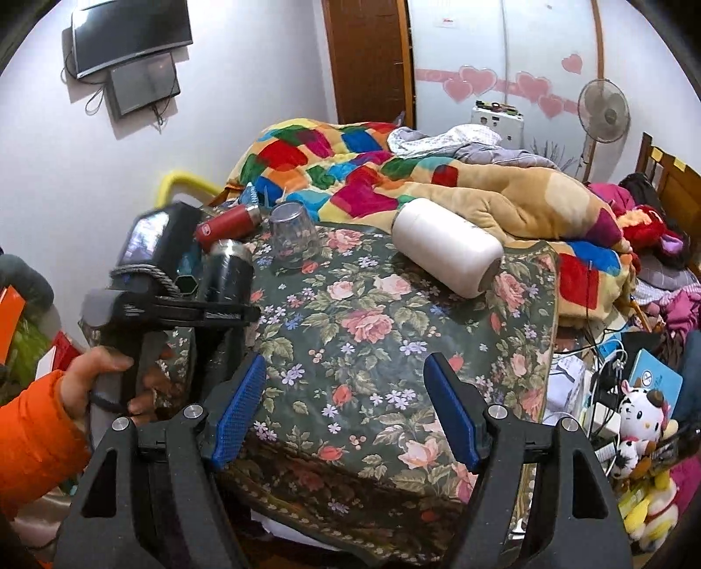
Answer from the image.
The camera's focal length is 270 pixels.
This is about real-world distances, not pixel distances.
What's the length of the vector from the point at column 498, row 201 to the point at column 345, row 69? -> 100.7 inches
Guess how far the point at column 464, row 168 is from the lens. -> 26.1 inches
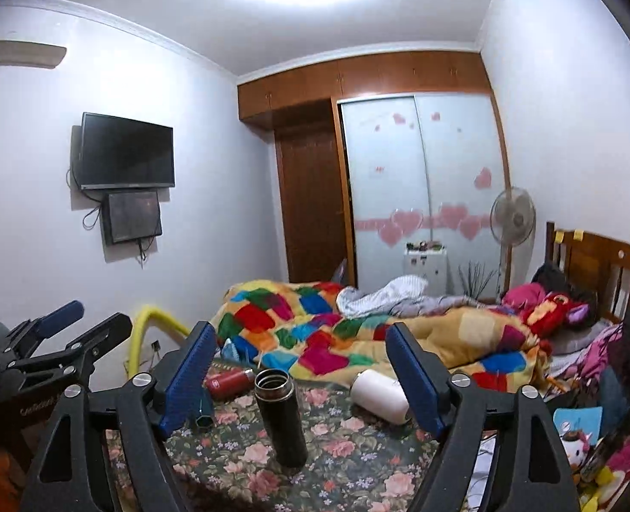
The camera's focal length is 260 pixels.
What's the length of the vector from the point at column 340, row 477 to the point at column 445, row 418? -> 16.8 inches
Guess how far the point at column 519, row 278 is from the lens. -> 69.0 inches
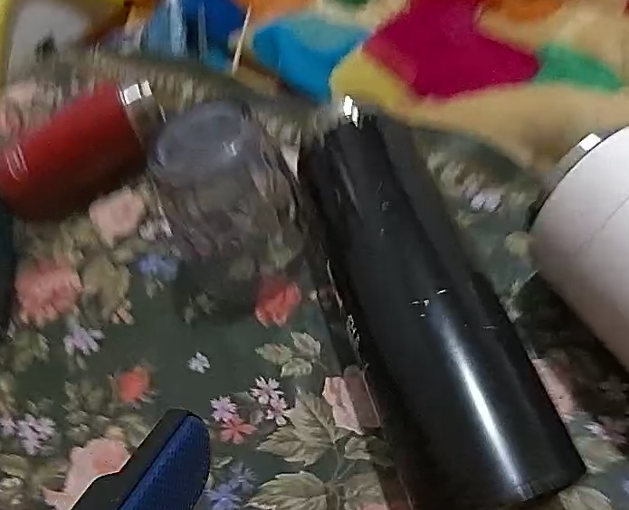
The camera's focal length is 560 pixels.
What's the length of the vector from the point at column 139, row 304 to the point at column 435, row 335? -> 7.3 inches
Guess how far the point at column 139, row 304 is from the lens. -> 12.0 inches
